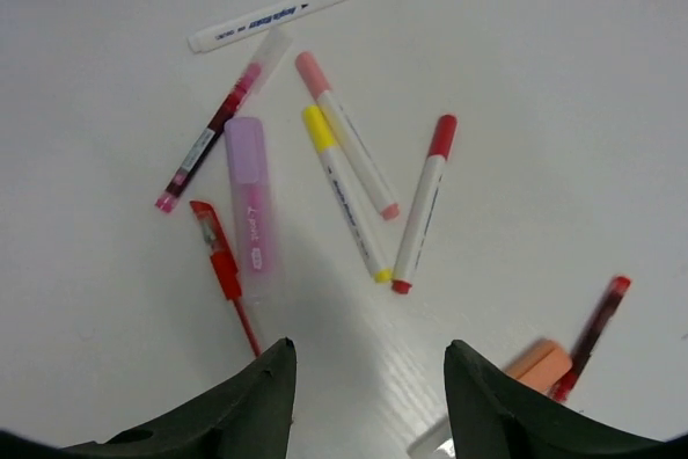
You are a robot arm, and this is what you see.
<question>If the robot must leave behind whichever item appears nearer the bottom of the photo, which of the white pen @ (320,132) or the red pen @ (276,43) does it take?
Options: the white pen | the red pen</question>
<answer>the red pen</answer>
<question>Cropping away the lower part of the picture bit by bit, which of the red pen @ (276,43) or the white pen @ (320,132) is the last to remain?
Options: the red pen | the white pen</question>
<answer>the red pen</answer>
